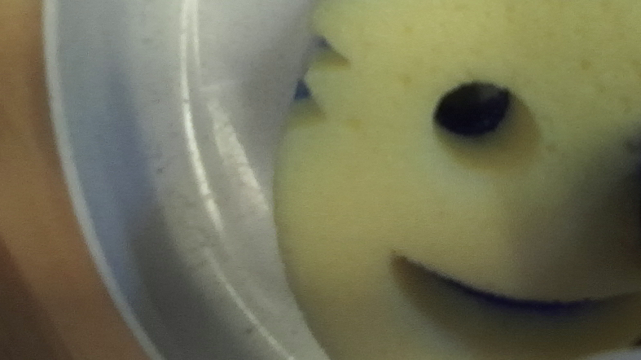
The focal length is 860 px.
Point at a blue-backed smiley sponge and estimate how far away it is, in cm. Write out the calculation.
Pixel: (525, 25)
Edge pixels: (315, 32), (636, 216)
Apparent size = sqrt((636 - 315)^2 + (216 - 32)^2) = 370 px
Actual size: about 6.5 cm
Depth = focal length * actual size / apparent size = 860 * 6.5 / 370 = 15.1 cm
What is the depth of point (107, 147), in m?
0.169
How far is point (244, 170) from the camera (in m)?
0.188
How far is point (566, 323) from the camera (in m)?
0.167
